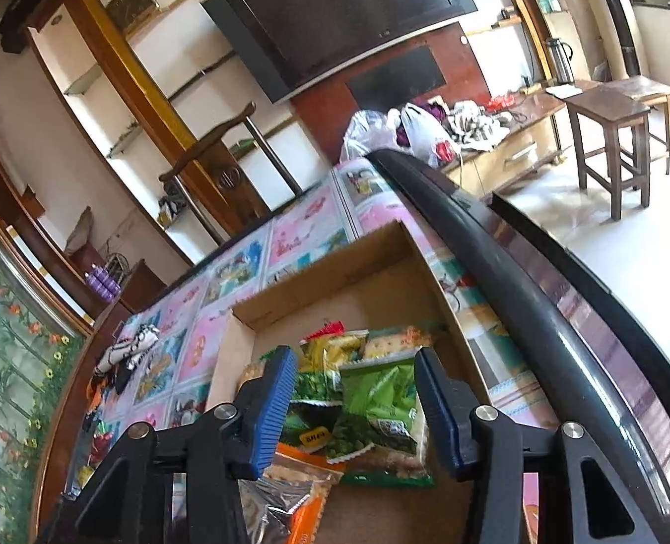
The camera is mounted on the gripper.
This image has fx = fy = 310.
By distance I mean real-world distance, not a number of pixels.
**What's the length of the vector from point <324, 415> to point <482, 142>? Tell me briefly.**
About 137.9 cm.

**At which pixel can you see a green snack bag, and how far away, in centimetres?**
<383, 408>, 13.3 cm

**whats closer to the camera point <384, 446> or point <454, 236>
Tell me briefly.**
point <384, 446>

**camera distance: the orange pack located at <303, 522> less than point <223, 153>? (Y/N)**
Y

